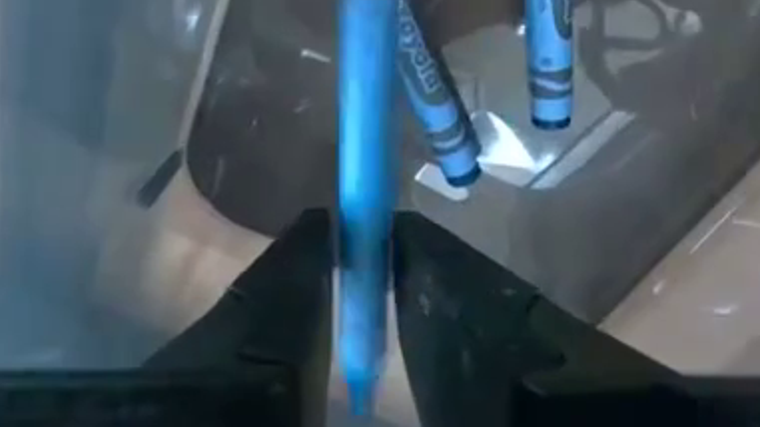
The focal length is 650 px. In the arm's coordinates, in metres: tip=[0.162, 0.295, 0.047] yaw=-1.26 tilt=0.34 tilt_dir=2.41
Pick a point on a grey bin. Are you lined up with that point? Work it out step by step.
Grey bin: pixel (699, 20)
Going straight down, the gripper lands at: (364, 238)
Offset right in the picture ≈ 0.054 m
Offset up in the picture ≈ 0.026 m
Picture right, in the arm's axes = (cos(yaw), sin(yaw)) = (cos(-1.26), sin(-1.26)) = (0.306, -0.952)
Picture up, in the arm's axes = (-sin(yaw), cos(yaw)) = (0.952, 0.306)
Move = offset right × picture right + offset up × picture up = 0.054 × (0.306, -0.952) + 0.026 × (0.952, 0.306) = (0.041, -0.043) m
New position = tip + move = (0.162, 0.295) + (0.041, -0.043) = (0.203, 0.252) m
Distance to move = √(0.041² + (-0.043)²) = 0.059 m
Lined up (within 0.02 m)? 0.059 ≥ 0.02, so no
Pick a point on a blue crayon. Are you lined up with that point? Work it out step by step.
Blue crayon: pixel (364, 140)
Going straight down, the gripper lands at: (364, 238)
Offset right in the picture ≈ -0.001 m
Offset up in the picture ≈ 0.020 m
Picture right, in the arm's axes = (cos(yaw), sin(yaw)) = (cos(-1.26), sin(-1.26)) = (0.306, -0.952)
Picture up, in the arm's axes = (-sin(yaw), cos(yaw)) = (0.952, 0.306)
Move = offset right × picture right + offset up × picture up = -0.001 × (0.306, -0.952) + 0.020 × (0.952, 0.306) = (0.019, 0.007) m
New position = tip + move = (0.162, 0.295) + (0.019, 0.007) = (0.181, 0.302) m
Distance to move = √(0.019² + 0.007²) = 0.02025 m
Lined up (within 0.02 m)? 0.02025 ≥ 0.02, so no
